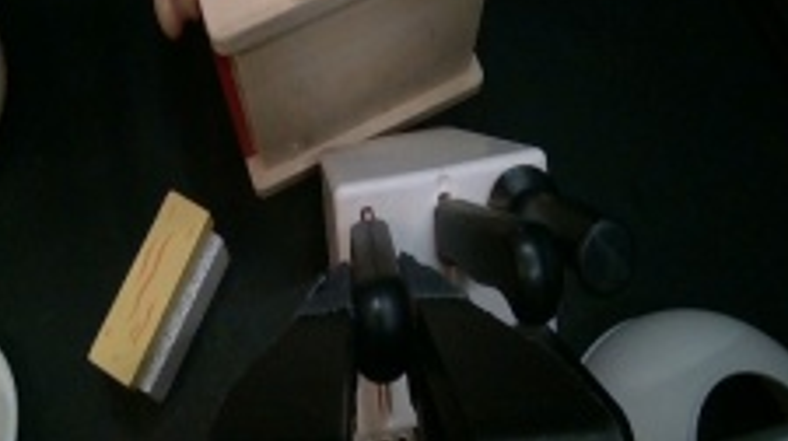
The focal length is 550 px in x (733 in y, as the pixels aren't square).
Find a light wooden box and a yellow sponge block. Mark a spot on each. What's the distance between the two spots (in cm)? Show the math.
Light wooden box: pixel (390, 40), depth ~ 27.7 cm
Yellow sponge block: pixel (180, 232), depth ~ 27.7 cm
Offset across the image ~ 12.8 cm
Depth offset = 27.7 - 27.7 = 0.0 cm
Total distance = sqrt(offset across the image**2 + depth offset**2) = sqrt(12.8**2 + 0.0**2) = 12.8 cm
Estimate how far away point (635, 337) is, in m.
0.23
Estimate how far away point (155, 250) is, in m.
0.27
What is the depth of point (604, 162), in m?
0.32
